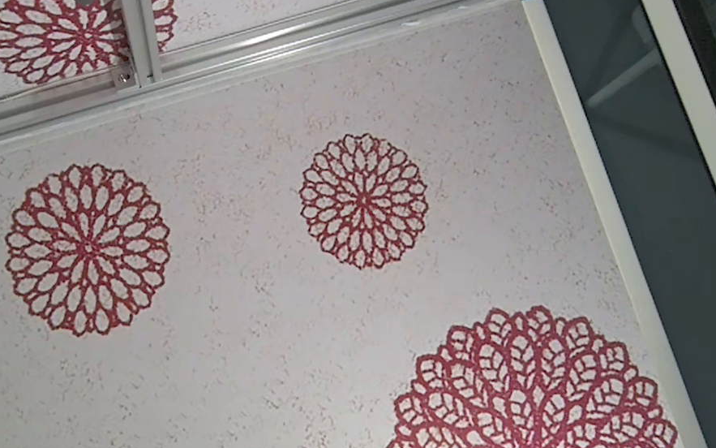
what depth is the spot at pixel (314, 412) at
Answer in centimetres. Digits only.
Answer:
66.2
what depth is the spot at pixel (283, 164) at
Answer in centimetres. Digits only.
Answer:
73.0
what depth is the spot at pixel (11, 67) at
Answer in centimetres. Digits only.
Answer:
59.5
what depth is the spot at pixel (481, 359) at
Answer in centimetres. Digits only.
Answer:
73.7
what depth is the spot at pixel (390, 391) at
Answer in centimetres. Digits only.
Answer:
69.5
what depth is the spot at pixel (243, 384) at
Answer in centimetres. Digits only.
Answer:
64.7
